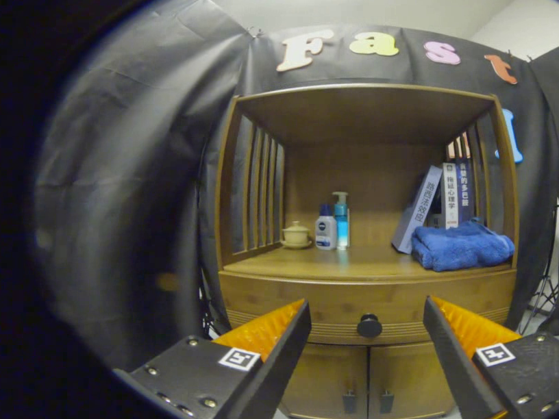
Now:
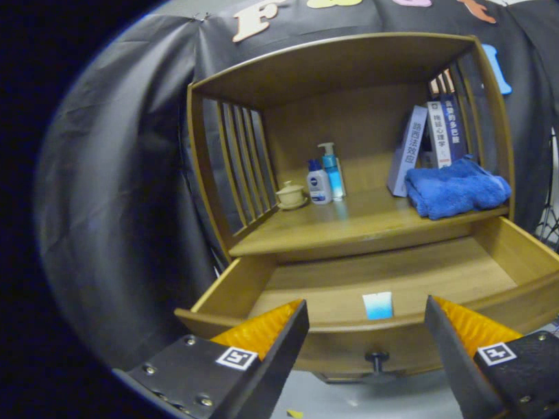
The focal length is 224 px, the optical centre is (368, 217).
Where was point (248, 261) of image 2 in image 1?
[241, 282]
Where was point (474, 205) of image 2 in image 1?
[478, 260]
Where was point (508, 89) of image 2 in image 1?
[520, 157]
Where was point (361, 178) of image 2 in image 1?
[367, 233]
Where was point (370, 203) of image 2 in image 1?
[373, 255]
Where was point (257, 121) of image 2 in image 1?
[280, 156]
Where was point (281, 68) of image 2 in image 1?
[319, 108]
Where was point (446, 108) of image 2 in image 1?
[460, 171]
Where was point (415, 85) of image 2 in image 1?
[433, 147]
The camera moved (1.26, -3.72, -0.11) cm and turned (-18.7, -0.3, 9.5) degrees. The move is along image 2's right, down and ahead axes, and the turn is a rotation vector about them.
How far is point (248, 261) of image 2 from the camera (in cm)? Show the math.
Same point in image 1: (241, 282)
Lens distortion: too large to triangulate
Depth ~ 39.4 cm
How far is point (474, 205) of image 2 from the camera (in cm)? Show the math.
Same point in image 1: (478, 260)
Lens distortion: too large to triangulate
Depth ~ 35.3 cm
